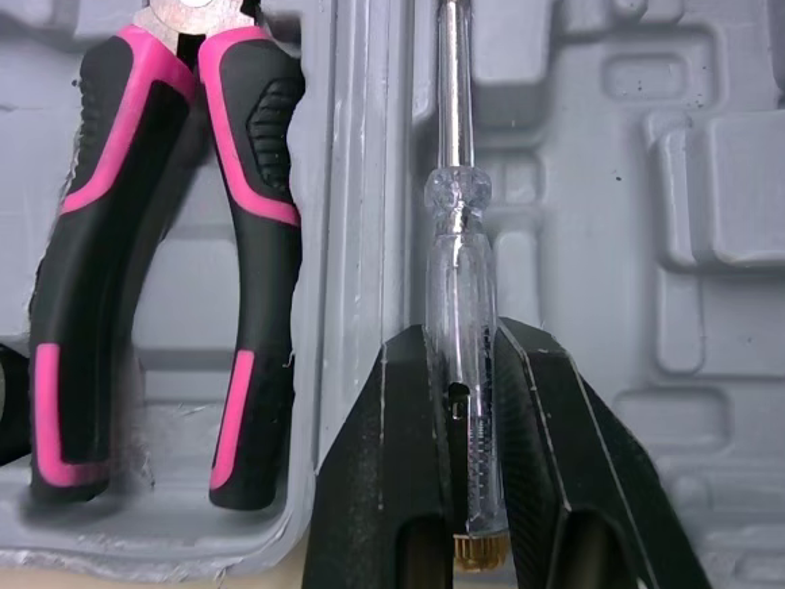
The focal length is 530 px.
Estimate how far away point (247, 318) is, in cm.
9.8
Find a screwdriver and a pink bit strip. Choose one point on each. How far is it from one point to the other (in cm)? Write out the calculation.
Screwdriver: at (461, 274), depth ~ 9.7 cm
Pink bit strip: at (154, 64), depth ~ 10.4 cm
Difference across the image ~ 7.3 cm
Depth difference = 10.4 - 9.7 = 0.7 cm
Straight-line distance = sqrt(difference across the image**2 + depth difference**2) = sqrt(7.3**2 + 0.7**2) = 7.3 cm
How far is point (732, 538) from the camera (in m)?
0.101
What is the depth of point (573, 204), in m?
0.114
